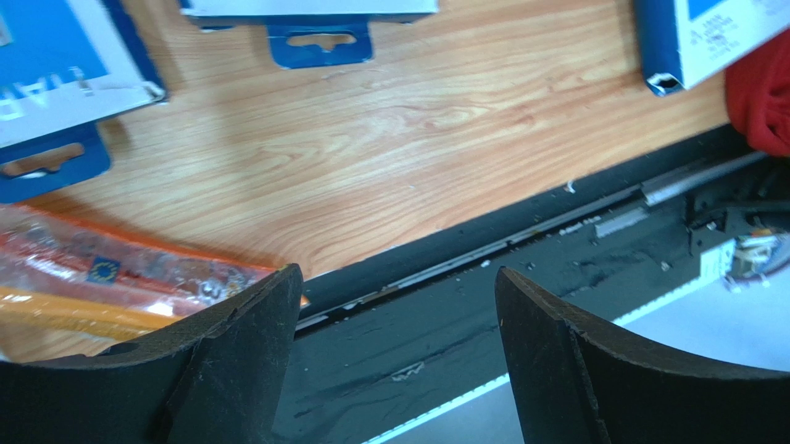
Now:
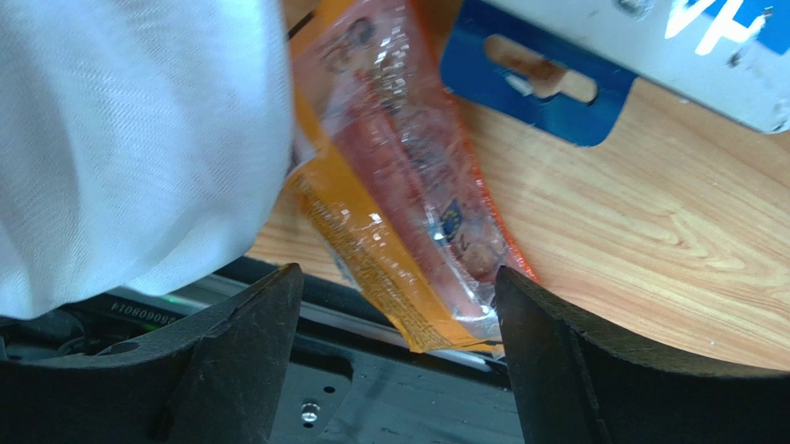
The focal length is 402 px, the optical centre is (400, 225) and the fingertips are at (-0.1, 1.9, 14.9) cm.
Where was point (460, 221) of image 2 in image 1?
[117, 264]
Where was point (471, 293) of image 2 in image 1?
[184, 296]
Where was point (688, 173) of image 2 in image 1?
[236, 124]
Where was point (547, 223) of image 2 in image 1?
[203, 211]
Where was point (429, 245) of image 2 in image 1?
[101, 288]
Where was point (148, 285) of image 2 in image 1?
out of view
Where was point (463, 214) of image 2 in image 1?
[116, 259]
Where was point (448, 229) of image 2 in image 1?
[105, 273]
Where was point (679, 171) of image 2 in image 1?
[230, 127]
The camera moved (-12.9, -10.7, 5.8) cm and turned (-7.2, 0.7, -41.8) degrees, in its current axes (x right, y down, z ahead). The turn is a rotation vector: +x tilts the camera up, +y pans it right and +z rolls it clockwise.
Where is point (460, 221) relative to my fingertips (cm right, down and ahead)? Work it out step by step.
Match in image 1: (117, 264)
Lens distortion: small
Corrected for the turn = (117, 264) rotated by (7.2, -0.7, 41.8) degrees = (168, 11)
Disparity in x = 168 − 460 = -292 px
Pixels from centre = 168 − 400 = -232 px
Depth = (focal length × move right − pixels from centre × move ahead) / disparity = (402 × (-12.9) − (-232) × 5.8) / (-292) = (-5185.8 − (-1345.6)) / (-292) = -3840.2 / (-292) = 13.2 cm
Right of the camera = (x − centre x) × depth / focal length = (460 − 400) × 13.2 / 402 = 2.0 cm
Down from the camera = (y − centre y) × depth / focal length = (221 − 225) × 13.2 / 402 = -0.1 cm
Offset = (right, down, depth) − fingertips = (2.0, -0.1, 13.2) − (-0.1, 1.9, 14.9) = (2.1, -2.0, -1.7) cm
Is that point where the fingertips would close? no
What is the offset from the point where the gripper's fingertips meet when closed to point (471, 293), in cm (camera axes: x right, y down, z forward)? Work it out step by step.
Match in image 1: (184, 296)
Lens distortion: small
Corrected for the turn = (184, 296) rotated by (7.2, -0.7, 41.8) degrees = (201, 84)
Disparity in x = 201 − 471 = -270 px
Pixels from centre = 201 − 400 = -199 px
Depth = (focal length × move right − pixels from centre × move ahead) / disparity = (402 × (-12.9) − (-199) × 5.8) / (-270) = (-5185.8 − (-1154.2)) / (-270) = -4031.6 / (-270) = 14.9 cm
Right of the camera = (x − centre x) × depth / focal length = (471 − 400) × 14.9 / 402 = 2.6 cm
Down from the camera = (y − centre y) × depth / focal length = (293 − 225) × 14.9 / 402 = 2.5 cm
Offset = (right, down, depth) − fingertips = (2.6, 2.5, 14.9) − (-0.1, 1.9, 14.9) = (2.7, 0.6, 0.0) cm
Is that point where the fingertips would close? maybe
